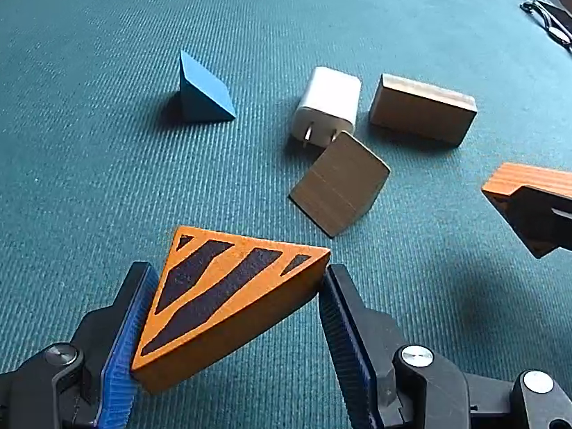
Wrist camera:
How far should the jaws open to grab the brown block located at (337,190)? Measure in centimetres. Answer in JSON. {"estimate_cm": 4}
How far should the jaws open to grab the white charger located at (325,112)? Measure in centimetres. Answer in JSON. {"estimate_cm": 3}
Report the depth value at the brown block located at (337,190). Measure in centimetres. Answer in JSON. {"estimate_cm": 18}
